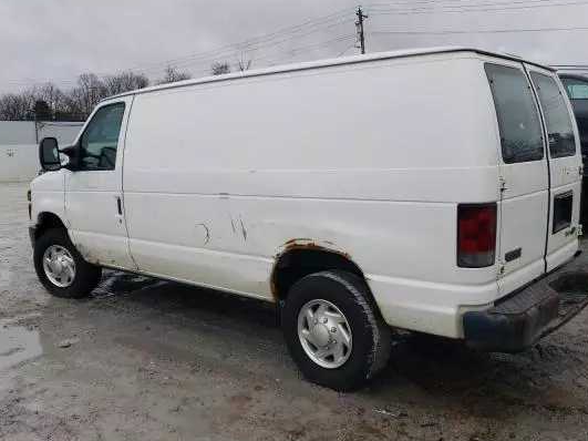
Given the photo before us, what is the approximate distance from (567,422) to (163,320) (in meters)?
3.69

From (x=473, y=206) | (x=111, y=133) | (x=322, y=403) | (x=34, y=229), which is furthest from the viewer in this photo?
(x=34, y=229)

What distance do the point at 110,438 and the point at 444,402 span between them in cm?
211

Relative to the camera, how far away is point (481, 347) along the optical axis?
3.37 meters

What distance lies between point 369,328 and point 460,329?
602 millimetres

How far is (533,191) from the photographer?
3.73 meters

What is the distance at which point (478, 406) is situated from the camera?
378 cm

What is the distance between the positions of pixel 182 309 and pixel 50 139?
2251 mm

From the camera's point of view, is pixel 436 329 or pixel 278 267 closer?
pixel 436 329

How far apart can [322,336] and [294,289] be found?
0.38 m

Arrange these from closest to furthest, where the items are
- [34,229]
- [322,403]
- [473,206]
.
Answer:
[473,206]
[322,403]
[34,229]

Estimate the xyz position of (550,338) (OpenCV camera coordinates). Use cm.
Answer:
(216, 99, 492)

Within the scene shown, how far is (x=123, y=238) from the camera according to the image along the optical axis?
5525mm

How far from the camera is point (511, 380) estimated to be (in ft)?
13.6

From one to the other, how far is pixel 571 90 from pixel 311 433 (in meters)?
8.09

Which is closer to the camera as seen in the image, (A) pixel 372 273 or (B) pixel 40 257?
(A) pixel 372 273

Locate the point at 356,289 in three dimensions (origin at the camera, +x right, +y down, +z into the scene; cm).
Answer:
(40, 45, 380)

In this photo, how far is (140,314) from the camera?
5987 millimetres

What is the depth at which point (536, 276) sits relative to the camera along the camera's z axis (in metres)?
3.92

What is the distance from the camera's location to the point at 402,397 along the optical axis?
394 cm

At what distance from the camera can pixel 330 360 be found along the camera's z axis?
407 centimetres

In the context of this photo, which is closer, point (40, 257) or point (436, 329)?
point (436, 329)

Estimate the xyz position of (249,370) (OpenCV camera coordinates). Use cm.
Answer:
(-34, 114, 447)
